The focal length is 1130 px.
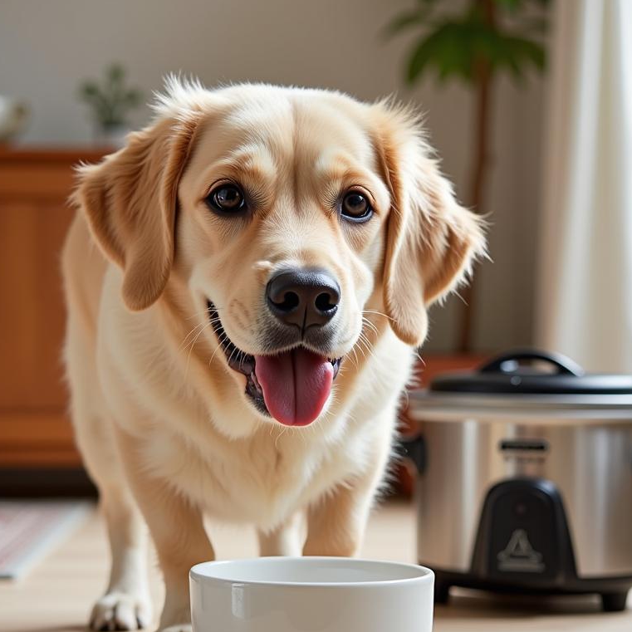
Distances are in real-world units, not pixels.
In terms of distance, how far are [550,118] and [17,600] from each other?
2563 mm

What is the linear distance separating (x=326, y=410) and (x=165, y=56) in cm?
334

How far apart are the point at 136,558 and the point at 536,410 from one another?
2.39 feet

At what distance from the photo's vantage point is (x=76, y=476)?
4.27 meters

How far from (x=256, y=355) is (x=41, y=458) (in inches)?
99.8

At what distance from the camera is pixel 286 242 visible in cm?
134

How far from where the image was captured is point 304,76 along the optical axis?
4.55 m

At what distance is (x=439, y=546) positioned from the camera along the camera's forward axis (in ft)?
6.52

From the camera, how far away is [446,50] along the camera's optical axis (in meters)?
3.88

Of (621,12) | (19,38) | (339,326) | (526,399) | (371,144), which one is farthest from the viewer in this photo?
(19,38)

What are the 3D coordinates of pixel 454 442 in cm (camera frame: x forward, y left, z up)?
(201, -25, -23)

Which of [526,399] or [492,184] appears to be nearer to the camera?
[526,399]

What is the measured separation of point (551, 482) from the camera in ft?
6.35

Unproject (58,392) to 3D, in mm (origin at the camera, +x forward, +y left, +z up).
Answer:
(3703, 845, -251)

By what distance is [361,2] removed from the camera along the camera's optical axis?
455cm

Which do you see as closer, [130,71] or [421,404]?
[421,404]

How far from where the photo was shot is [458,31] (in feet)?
12.9

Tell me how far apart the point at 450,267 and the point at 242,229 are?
39 cm

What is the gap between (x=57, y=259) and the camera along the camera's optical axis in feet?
12.1

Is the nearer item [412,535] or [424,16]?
[412,535]

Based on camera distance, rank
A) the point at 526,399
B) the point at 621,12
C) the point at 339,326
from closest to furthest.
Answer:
the point at 339,326 < the point at 526,399 < the point at 621,12

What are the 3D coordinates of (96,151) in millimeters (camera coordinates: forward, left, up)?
(3763, 726, 544)

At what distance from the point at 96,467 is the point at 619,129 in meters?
2.29
